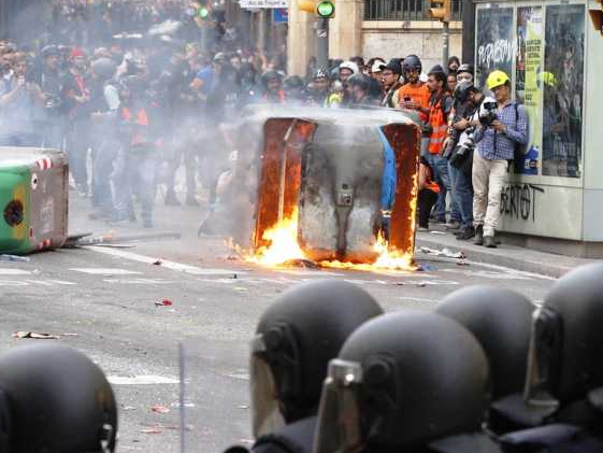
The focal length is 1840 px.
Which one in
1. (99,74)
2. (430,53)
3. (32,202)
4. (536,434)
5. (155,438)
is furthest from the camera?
(430,53)

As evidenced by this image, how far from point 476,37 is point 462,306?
48.2 feet

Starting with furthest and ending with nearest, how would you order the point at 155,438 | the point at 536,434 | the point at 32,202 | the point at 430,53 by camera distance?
the point at 430,53 > the point at 32,202 > the point at 155,438 > the point at 536,434

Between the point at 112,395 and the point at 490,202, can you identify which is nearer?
the point at 112,395

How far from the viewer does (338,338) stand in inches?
170

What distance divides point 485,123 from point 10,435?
13782mm

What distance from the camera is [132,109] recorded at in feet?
65.0

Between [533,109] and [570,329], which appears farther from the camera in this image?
[533,109]

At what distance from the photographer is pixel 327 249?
15.5m

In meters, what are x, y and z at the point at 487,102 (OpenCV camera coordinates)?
(1.76, -1.17, 17.37)

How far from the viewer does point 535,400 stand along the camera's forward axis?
14.1 ft

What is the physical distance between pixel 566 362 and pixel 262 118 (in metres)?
11.0

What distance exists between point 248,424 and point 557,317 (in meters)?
0.79

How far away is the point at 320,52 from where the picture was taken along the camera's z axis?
79.4ft

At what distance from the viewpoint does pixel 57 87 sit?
22.1m

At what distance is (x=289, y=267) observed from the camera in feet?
50.6

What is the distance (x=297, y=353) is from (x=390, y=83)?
17.7m

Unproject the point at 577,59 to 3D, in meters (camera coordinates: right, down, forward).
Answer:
(2.55, -1.54, 16.88)

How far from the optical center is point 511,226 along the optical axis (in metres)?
18.0

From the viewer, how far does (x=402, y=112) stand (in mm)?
15961

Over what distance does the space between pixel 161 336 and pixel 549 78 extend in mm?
7259

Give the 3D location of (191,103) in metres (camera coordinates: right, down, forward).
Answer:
(-1.33, -1.49, 22.36)

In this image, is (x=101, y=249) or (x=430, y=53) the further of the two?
(x=430, y=53)
